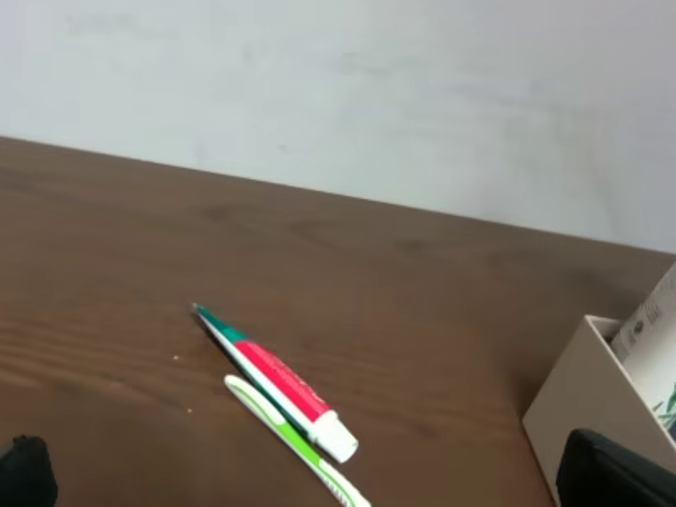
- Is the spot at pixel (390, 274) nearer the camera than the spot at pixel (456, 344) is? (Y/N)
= N
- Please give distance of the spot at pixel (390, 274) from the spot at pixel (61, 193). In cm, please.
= 32.0
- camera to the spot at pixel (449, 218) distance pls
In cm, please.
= 65.0
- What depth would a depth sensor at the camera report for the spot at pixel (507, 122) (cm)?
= 60.8
